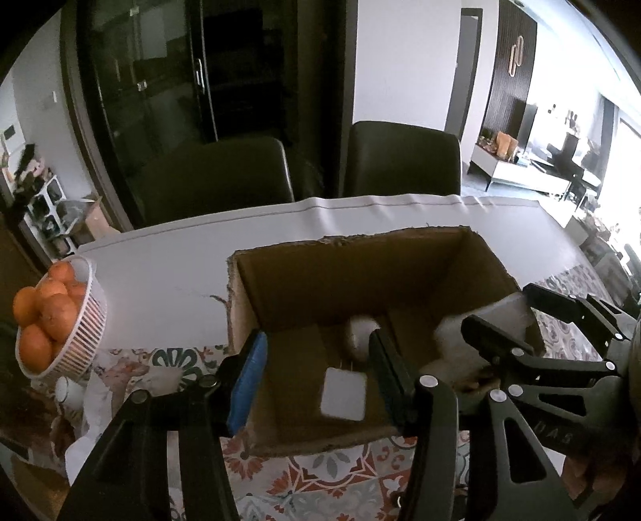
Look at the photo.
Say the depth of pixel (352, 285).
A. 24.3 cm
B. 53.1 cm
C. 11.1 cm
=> A.
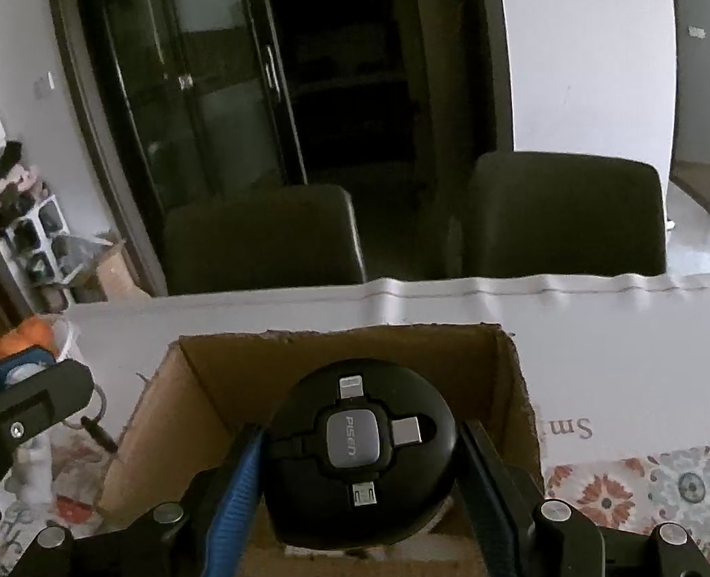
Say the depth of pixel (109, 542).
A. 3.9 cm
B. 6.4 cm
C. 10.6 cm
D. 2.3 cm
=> B.
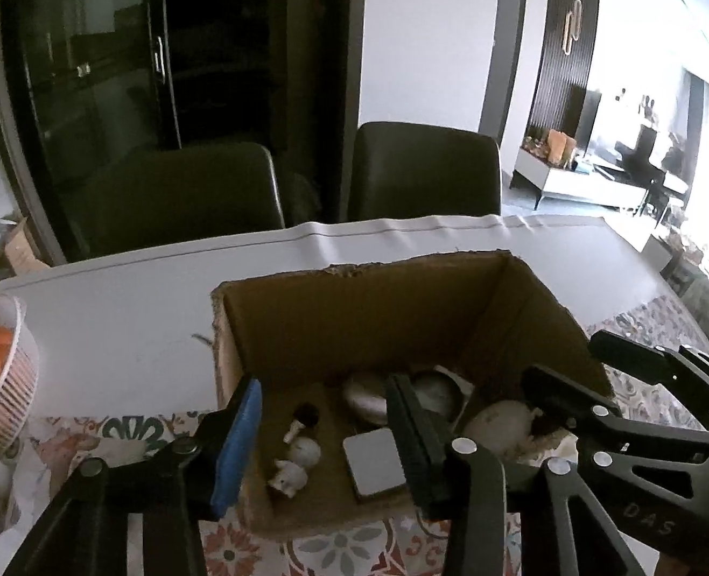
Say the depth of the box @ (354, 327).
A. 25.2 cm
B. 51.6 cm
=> A.
